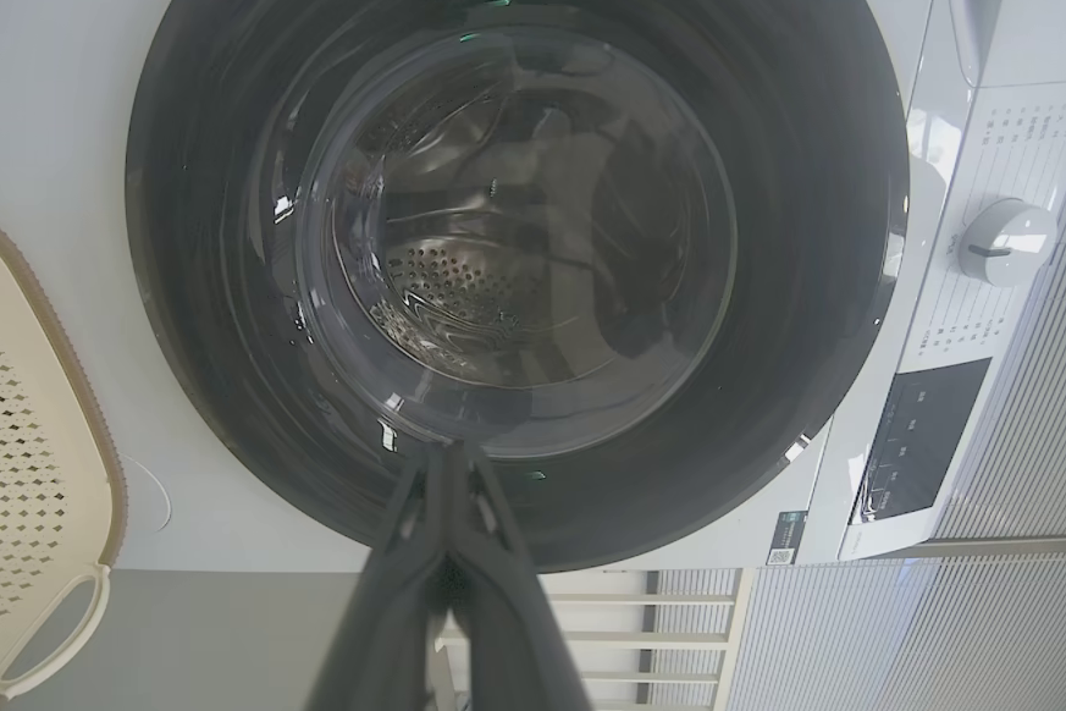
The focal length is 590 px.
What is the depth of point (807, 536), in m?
0.49
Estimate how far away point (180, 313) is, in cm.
37.8
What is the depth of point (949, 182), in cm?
34.6
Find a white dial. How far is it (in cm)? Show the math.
Pixel: (1009, 237)
Edges: (992, 283), (1024, 201)
Apparent size = √((1024 − 992)² + (283 − 201)²) = 88 px
Real size ≈ 5.2 cm
Depth = focal length × real size ÷ apparent size = 590 × 5.2 ÷ 88 = 34.9 cm
